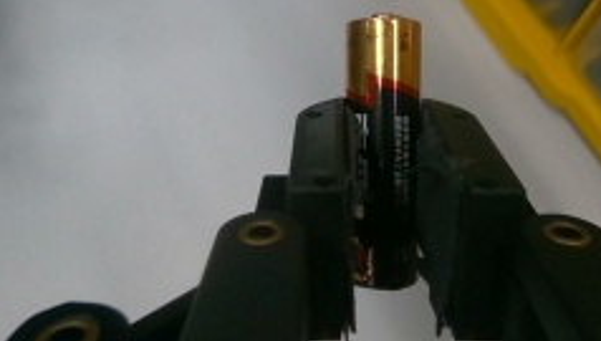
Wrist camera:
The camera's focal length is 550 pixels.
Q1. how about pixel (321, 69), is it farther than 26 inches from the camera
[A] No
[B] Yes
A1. [A]

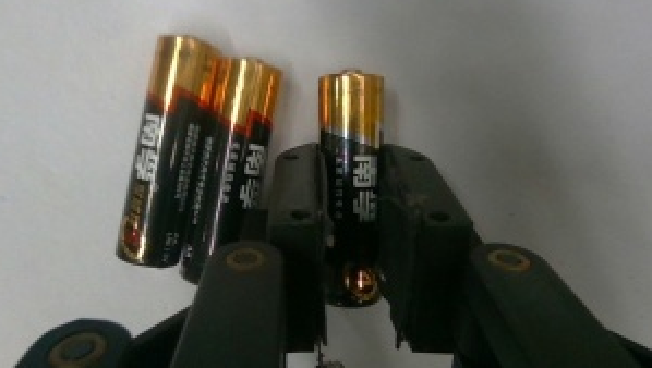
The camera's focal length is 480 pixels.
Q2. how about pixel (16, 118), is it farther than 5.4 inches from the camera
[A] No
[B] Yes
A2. [A]

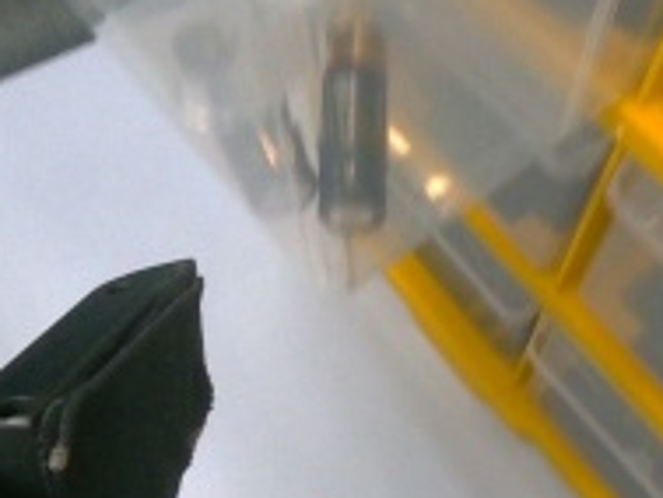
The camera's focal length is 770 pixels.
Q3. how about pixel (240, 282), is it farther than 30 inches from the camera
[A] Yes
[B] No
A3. [B]

